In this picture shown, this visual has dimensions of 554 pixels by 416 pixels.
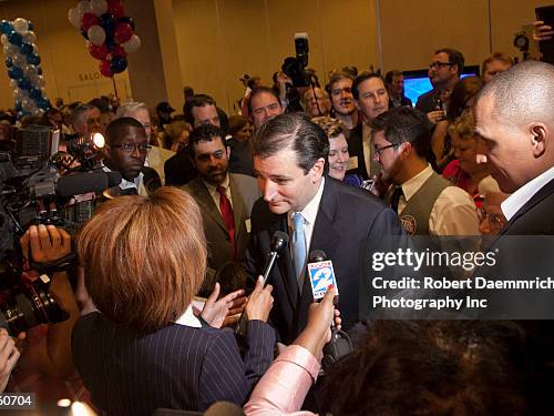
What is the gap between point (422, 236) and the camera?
1.90 meters

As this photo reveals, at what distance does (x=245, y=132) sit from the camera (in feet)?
13.5

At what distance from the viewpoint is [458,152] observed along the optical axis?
2242 mm

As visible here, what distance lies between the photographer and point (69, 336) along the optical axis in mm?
1489

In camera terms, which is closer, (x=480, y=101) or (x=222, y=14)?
(x=480, y=101)

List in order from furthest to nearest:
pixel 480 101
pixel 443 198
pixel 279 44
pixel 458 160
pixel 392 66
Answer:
pixel 279 44 > pixel 392 66 > pixel 458 160 > pixel 443 198 > pixel 480 101

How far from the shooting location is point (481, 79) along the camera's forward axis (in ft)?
11.1

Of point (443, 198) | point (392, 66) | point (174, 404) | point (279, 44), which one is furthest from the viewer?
point (279, 44)

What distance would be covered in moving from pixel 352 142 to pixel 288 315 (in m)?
1.72

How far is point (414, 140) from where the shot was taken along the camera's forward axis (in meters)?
2.13

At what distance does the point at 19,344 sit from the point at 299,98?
3.45m

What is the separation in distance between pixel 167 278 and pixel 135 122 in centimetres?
195

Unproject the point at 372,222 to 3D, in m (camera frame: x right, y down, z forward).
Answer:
(0.32, 0.05, 1.70)

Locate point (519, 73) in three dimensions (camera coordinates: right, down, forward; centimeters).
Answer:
(68, -38, 141)

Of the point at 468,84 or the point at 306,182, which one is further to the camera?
the point at 468,84

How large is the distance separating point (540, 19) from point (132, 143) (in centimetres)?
243

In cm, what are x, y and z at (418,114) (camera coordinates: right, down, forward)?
(63, -41, 225)

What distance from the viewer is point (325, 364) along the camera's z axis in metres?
1.37

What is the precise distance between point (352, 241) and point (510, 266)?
0.60 meters

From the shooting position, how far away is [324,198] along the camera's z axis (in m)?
1.77

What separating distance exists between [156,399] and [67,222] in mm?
761

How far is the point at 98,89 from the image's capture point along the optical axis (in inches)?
498

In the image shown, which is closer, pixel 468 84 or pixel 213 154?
pixel 213 154
